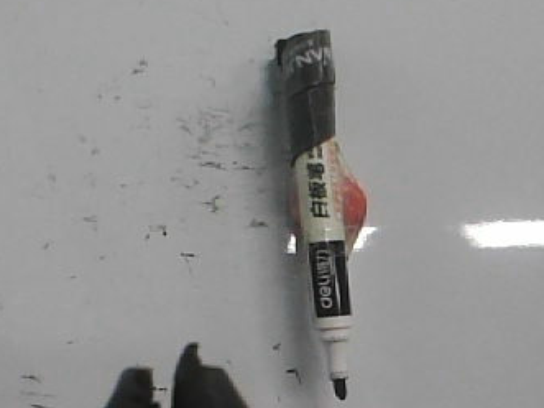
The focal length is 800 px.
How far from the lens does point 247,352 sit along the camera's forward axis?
32.1cm

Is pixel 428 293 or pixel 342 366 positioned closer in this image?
pixel 342 366

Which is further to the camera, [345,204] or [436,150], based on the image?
[436,150]

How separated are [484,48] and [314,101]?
7.9 cm

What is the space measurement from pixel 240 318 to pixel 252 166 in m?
0.062

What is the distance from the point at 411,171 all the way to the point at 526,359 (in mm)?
85

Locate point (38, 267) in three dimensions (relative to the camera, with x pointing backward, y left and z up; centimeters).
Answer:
(-32.0, 9.5, -2.6)

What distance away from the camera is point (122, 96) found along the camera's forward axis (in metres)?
0.331

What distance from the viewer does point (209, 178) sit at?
329 mm

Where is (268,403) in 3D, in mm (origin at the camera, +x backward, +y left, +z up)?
(-319, 1, -79)

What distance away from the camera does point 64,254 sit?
0.322 m

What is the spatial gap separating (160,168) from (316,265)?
0.253ft

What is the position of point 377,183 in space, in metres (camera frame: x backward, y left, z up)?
(-0.332, -0.042, 0.008)

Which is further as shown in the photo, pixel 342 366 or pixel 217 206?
pixel 217 206

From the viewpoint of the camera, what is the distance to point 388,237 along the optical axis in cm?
32.9

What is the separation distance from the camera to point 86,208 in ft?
1.065

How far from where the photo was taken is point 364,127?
33.5 cm

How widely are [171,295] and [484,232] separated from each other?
0.413 feet

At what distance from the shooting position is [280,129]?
0.333 metres

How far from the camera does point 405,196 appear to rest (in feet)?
1.089

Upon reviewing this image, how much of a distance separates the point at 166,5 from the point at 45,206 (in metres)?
0.097
